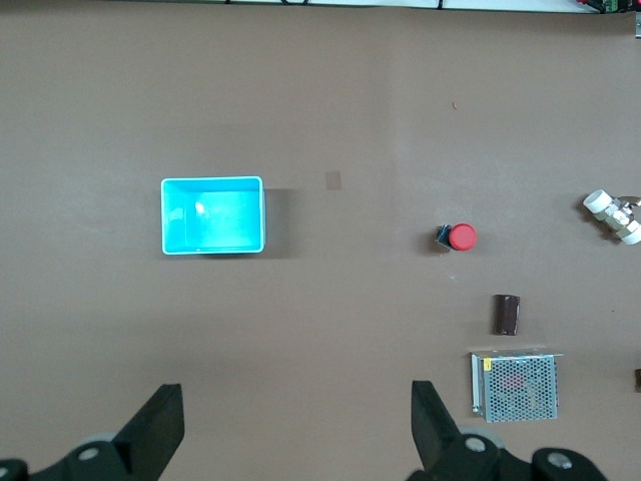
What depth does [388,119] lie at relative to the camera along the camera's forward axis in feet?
2.052

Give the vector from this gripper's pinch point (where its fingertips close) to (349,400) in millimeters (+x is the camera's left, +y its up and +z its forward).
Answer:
(-51, -188, 459)

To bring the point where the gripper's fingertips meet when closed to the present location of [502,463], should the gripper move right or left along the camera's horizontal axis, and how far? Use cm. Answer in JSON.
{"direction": "right", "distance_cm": 5.6}

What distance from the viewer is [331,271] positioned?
2.047 feet

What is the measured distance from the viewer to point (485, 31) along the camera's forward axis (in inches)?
24.68

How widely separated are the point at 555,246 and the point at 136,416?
0.669 meters

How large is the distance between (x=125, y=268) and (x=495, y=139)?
2.074 feet

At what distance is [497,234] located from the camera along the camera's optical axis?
0.626m

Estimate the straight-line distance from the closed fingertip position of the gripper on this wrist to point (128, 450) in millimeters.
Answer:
70

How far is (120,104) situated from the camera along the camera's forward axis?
2.041 feet

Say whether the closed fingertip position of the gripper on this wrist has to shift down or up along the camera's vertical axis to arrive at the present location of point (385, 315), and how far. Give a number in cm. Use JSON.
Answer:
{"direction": "down", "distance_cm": 5.1}

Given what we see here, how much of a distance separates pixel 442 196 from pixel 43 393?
2.347 feet

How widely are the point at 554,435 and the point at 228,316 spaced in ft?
1.844

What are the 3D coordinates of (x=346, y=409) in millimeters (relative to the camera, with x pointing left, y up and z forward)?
(-36, -265, 623)

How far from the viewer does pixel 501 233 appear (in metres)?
0.626

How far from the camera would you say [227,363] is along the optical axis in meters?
0.621

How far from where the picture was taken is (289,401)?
622mm

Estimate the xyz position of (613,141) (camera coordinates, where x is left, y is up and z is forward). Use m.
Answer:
(-0.473, 0.168, 0.628)

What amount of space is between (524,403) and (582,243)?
27.4 centimetres

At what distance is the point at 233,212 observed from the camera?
24.54 inches

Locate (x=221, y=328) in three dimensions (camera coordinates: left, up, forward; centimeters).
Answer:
(16.3, -13.4, 62.2)

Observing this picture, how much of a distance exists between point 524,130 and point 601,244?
22.4 centimetres
